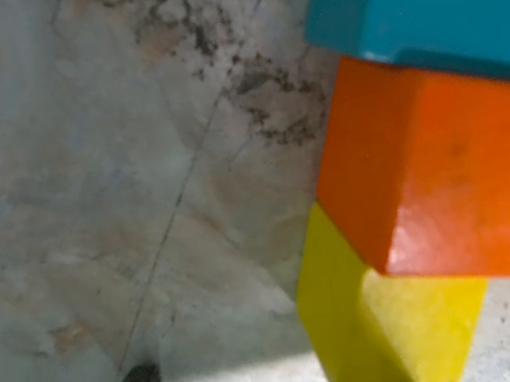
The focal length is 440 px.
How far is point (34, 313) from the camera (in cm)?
8.6
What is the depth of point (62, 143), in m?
0.079
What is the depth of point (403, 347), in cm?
7.6
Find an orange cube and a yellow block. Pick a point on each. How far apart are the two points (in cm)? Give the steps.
Orange cube: at (449, 167), depth ~ 6.3 cm
Yellow block: at (403, 337), depth ~ 7.5 cm
Difference across the image ~ 2.8 cm
Depth difference = 7.5 - 6.3 = 1.2 cm
Total distance = sqrt(difference across the image**2 + depth difference**2) = sqrt(2.8**2 + 1.2**2) = 3.0 cm
